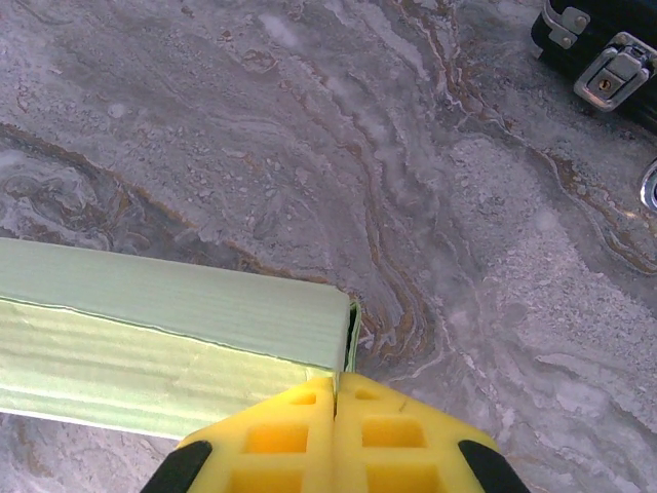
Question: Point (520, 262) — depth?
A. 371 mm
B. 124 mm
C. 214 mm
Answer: C

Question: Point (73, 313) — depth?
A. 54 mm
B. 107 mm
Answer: B

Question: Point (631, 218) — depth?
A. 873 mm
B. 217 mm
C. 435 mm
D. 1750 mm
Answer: B

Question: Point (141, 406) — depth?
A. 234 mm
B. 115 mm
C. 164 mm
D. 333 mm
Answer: B

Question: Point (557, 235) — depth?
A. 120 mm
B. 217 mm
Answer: B

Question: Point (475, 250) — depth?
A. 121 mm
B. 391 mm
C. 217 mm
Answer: C

